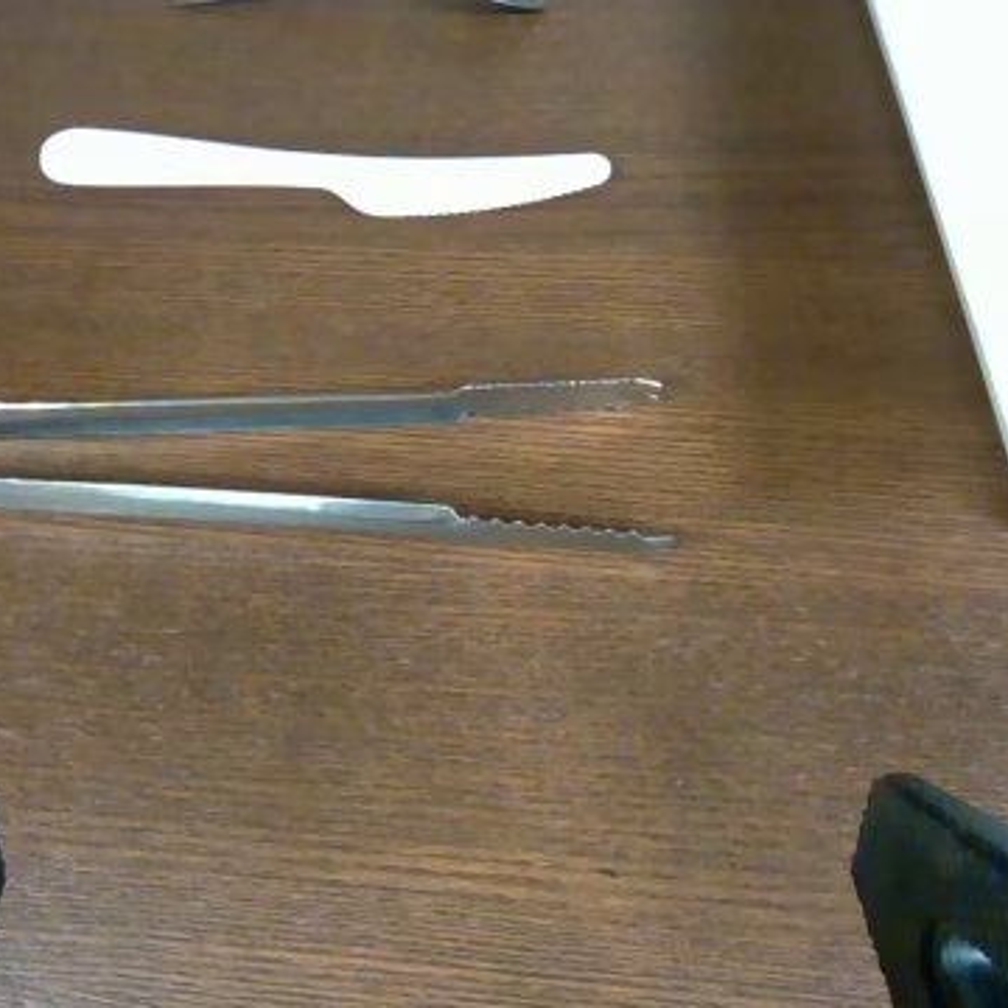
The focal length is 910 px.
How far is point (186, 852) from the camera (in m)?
0.189
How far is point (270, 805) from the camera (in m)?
0.191
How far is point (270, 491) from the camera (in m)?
0.226
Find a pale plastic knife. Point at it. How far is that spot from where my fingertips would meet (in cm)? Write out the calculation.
Where the fingertips would meet: at (426, 828), depth ≈ 9.5 cm
Pale plastic knife: at (323, 169), depth ≈ 27.3 cm
Ahead = object depth - fingertip depth = 27.3 - 9.5 = 17.8 cm
Right of the fingertips ≈ -3.3 cm
Down from the fingertips ≈ -13.5 cm
Total distance = √(ahead² + right² + down²) = √(17.8² + (-3.3)² + (-13.5)²) = 22.6 cm
